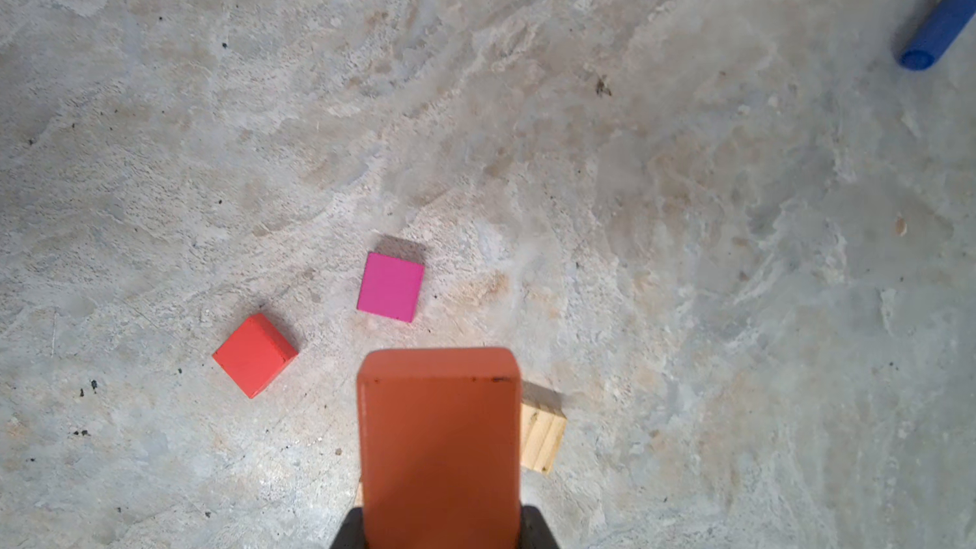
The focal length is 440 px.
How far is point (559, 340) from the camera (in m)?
0.243
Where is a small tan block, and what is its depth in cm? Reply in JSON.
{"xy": [543, 437], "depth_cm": 23.1}
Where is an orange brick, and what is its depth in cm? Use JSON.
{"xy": [437, 437], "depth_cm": 8.0}
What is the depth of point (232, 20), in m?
0.240
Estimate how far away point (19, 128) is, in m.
0.244
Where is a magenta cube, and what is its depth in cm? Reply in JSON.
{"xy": [390, 287], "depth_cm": 22.8}
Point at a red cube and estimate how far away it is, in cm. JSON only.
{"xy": [254, 354], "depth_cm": 23.1}
